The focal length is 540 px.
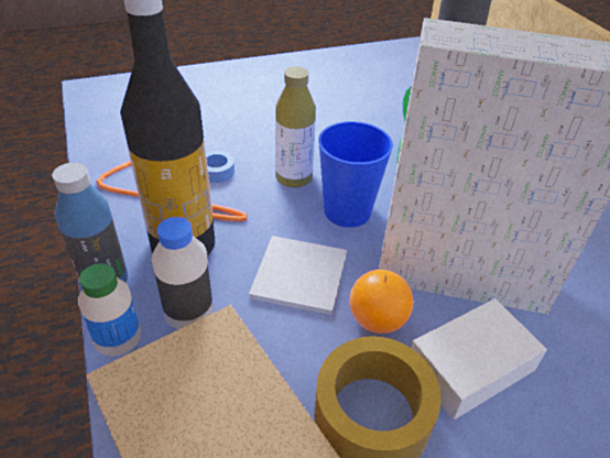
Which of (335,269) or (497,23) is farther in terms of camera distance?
(497,23)

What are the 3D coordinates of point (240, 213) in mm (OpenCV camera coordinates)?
(-81, -20, 692)

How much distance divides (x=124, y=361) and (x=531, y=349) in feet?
1.248

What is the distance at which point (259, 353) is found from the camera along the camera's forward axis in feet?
1.685

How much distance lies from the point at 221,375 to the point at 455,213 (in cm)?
26.9

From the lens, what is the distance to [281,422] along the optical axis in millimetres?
466

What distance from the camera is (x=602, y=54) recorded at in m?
0.425

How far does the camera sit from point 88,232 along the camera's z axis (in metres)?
0.534

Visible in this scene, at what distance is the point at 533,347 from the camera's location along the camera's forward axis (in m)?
0.521

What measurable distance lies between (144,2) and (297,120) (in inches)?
10.18

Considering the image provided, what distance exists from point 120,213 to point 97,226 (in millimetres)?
162

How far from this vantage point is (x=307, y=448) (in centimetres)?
45.0

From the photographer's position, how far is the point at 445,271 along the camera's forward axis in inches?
23.12

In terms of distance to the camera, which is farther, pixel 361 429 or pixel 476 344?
pixel 476 344

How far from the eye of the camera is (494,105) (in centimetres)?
44.4

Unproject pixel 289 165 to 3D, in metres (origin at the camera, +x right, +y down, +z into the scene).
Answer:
(-0.021, -0.084, 0.717)

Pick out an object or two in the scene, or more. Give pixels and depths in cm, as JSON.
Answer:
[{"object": "cup", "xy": [350, 178], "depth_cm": 62.1}, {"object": "bottle", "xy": [86, 221], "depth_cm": 52.7}]

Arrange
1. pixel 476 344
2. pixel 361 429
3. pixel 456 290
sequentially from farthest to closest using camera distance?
pixel 456 290 > pixel 476 344 > pixel 361 429
